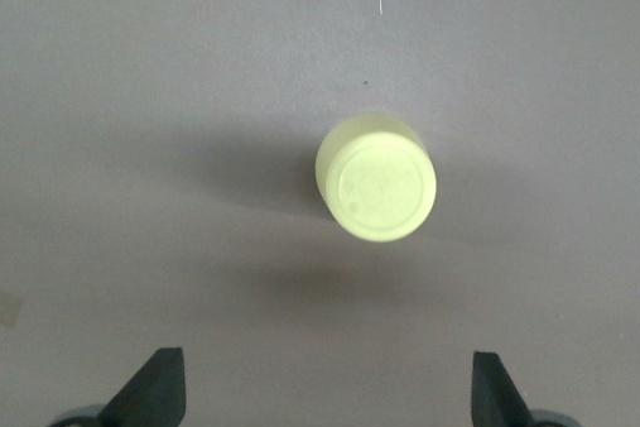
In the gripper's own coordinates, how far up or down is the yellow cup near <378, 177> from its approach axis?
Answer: 5.3 centimetres up
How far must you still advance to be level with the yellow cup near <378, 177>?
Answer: 9.0 centimetres
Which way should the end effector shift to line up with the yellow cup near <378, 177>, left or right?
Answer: Right
